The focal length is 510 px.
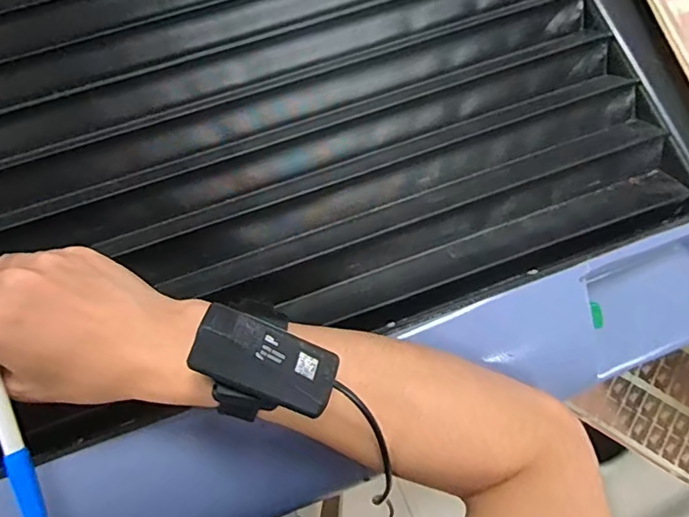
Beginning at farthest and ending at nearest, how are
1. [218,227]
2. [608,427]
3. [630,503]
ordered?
[630,503] > [608,427] > [218,227]

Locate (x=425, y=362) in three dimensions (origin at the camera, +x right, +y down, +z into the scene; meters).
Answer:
(0.045, 0.058, 0.294)

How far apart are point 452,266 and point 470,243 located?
22 mm

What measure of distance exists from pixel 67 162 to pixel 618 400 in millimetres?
769

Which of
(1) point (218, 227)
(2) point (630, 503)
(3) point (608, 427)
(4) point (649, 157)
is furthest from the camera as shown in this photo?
(2) point (630, 503)

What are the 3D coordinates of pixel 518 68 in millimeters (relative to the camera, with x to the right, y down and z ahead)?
(138, -151, 410)

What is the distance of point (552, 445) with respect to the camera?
28.2cm

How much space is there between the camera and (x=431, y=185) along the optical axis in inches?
15.37

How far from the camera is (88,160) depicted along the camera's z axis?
370 millimetres

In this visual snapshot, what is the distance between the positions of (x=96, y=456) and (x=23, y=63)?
0.963 feet

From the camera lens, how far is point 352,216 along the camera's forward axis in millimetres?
383

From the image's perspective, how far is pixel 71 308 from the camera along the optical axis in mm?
246

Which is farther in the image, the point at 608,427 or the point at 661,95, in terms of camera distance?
the point at 608,427

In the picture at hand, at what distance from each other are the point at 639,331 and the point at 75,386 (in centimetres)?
37.6

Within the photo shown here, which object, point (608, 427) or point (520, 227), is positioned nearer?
point (520, 227)

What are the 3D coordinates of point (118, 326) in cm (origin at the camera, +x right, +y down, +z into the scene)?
(-11.5, 3.4, 25.6)

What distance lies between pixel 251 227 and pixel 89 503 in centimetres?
20.3

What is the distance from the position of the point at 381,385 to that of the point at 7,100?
34.6cm

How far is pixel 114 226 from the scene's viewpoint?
0.365 metres

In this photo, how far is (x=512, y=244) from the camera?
38.4 cm

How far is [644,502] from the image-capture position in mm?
1220

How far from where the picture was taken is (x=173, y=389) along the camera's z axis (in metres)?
0.265

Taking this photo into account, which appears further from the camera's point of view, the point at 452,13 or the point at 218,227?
the point at 452,13
